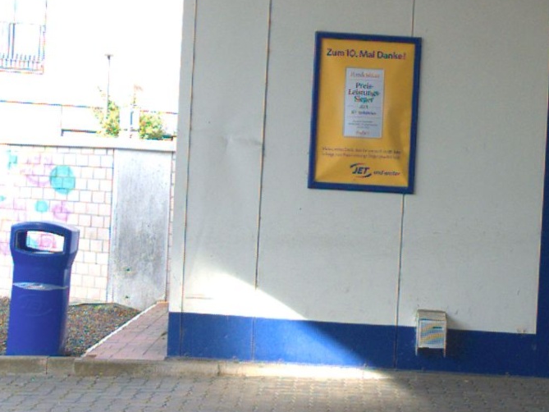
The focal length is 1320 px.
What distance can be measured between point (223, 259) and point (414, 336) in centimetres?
143

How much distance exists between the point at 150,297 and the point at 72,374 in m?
4.96

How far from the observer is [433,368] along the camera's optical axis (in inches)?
364

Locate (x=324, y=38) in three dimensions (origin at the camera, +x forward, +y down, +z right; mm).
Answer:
(9242, -1117, 350)

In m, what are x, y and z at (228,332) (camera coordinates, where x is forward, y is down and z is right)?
(9.28, 0.84, -0.32)

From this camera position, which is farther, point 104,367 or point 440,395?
point 104,367

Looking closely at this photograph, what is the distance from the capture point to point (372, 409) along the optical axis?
8.11 meters

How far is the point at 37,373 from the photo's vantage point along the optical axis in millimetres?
9266

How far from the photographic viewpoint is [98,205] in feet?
47.0

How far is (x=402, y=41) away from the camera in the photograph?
9.23m

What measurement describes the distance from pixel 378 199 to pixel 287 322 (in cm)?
104

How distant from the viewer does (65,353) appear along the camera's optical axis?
31.1ft

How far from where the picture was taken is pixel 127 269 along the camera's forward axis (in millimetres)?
14159

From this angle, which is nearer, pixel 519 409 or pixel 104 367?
pixel 519 409

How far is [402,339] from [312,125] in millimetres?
1555

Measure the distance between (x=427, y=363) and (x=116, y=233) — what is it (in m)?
5.71

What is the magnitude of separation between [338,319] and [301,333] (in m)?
0.27

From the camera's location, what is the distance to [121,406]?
26.8 ft

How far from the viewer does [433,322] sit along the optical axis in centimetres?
916

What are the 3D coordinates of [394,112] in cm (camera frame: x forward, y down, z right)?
(918, -62, 83)
